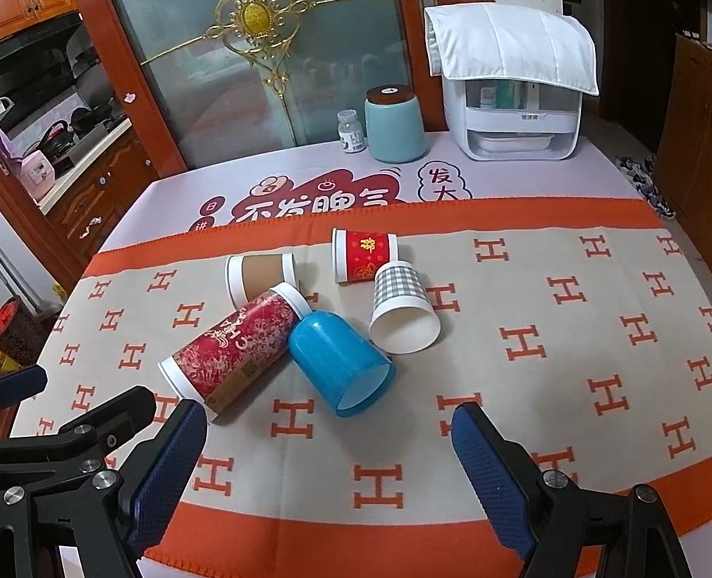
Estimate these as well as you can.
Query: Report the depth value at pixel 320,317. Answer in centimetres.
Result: Maybe 39.2 centimetres.
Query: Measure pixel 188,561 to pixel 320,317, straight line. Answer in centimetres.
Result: Somewhere around 32.1 centimetres.
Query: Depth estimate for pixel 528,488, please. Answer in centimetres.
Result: It's roughly 7.3 centimetres from the lens.
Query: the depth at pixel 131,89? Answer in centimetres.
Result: That's 68.9 centimetres.
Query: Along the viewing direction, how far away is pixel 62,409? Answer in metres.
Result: Close to 0.421 metres.
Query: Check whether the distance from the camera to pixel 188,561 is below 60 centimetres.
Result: yes
